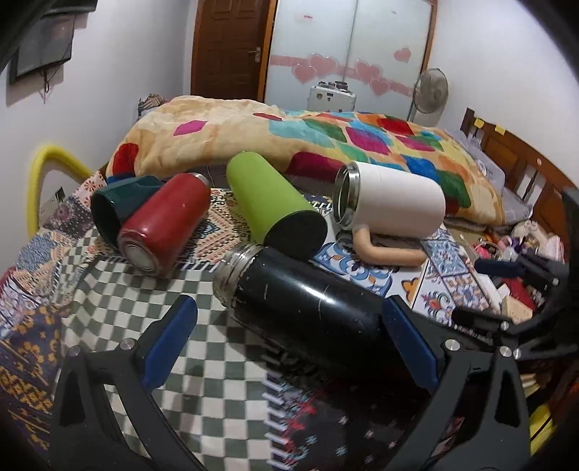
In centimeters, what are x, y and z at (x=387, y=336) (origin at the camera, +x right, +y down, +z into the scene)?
(5.5, 5.8, 10.7)

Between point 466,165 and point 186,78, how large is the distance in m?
2.874

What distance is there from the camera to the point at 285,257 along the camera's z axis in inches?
5.59

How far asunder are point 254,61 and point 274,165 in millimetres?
2333

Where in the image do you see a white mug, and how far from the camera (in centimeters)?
(391, 202), 22.0 centimeters

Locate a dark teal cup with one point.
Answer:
(112, 206)

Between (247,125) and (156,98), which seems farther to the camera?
(156,98)

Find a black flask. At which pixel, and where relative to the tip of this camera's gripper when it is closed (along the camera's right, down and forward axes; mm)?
[304,304], offset (8, 4, -12)

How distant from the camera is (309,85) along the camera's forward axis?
170.5 centimetres

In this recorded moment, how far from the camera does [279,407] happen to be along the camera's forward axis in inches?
4.50

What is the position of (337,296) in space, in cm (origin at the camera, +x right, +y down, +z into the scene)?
(2.7, 3.6, 12.2)

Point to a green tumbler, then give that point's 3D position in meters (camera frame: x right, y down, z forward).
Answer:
(271,202), at (-0.016, -0.027, 0.195)

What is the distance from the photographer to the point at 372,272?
0.726 feet

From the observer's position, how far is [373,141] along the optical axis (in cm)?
69.9

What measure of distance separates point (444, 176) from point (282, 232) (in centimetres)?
77.8

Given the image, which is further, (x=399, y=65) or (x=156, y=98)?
(x=399, y=65)

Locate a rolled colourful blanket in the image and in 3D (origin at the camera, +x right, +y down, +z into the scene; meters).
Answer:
(325, 137), at (0.100, -0.266, 0.575)

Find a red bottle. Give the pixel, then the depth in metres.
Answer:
[163, 225], 0.170 metres

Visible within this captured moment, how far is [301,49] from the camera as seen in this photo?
1467mm

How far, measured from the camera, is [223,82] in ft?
6.893

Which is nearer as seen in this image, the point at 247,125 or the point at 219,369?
the point at 219,369

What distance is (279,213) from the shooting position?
0.180 meters

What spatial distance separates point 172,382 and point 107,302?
10.3cm
